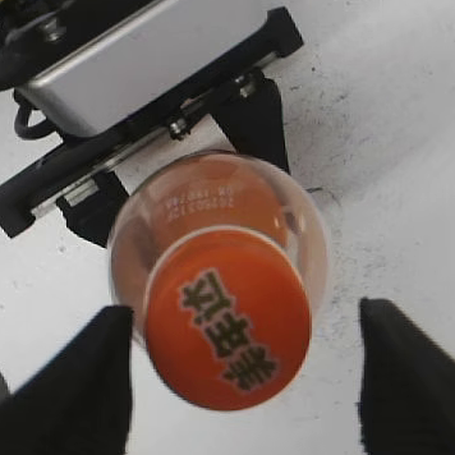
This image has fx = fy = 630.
Question: From the wrist cam's point of view, where is the cap seen at (x=226, y=327) relative to the gripper's aim, horizontally and vertically?
Answer: Left: 0.1in and up: 0.6in.

